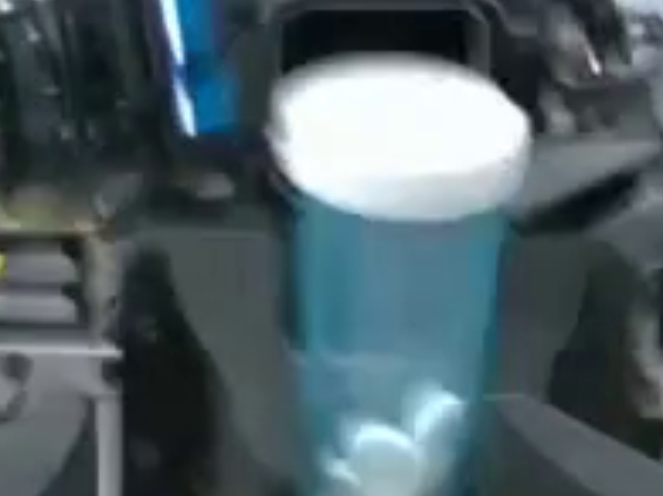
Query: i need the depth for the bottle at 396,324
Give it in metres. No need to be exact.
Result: 0.13 metres
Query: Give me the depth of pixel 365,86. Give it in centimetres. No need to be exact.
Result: 13 centimetres
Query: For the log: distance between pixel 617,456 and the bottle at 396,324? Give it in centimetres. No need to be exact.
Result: 4 centimetres
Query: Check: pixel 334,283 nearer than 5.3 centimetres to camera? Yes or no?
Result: no
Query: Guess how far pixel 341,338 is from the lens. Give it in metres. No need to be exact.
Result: 0.14 metres
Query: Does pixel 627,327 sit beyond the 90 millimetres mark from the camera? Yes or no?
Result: yes
